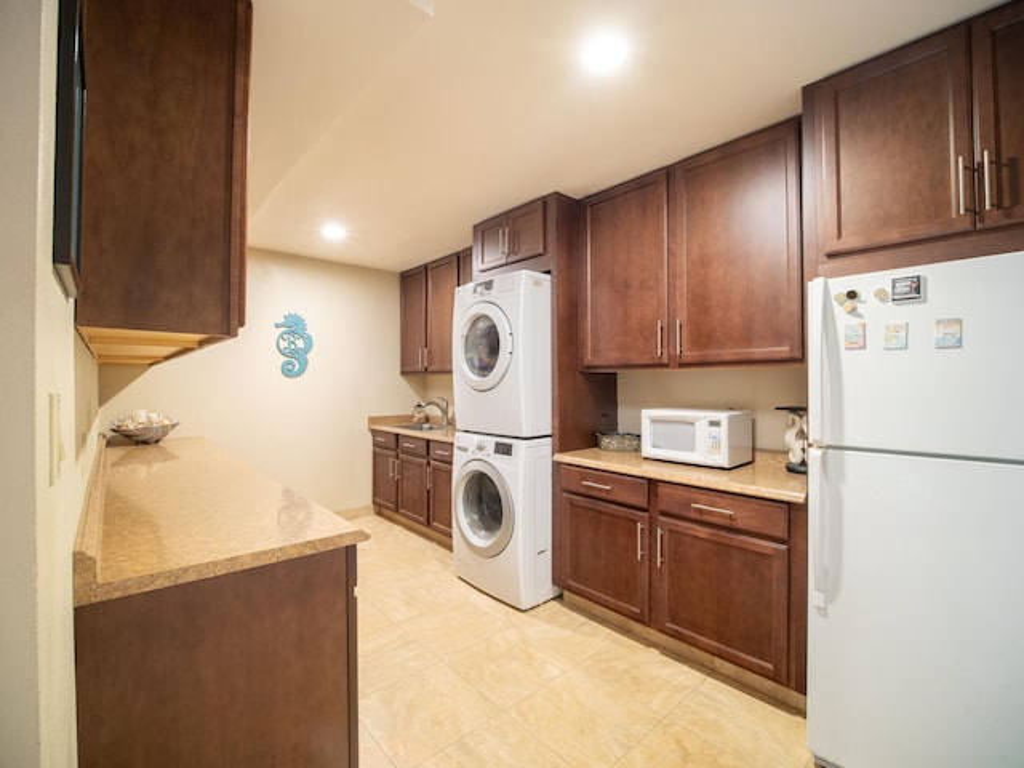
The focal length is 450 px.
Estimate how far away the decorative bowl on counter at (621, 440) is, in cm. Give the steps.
Edge pixels: (596, 440), (641, 443)
True size ≈ 26.0 cm
Apparent size = √((641 - 596)² + (443 - 440)²) = 45 px
Depth = focal length · true size / apparent size = 450 · 26.0 / 45 = 260.0 cm
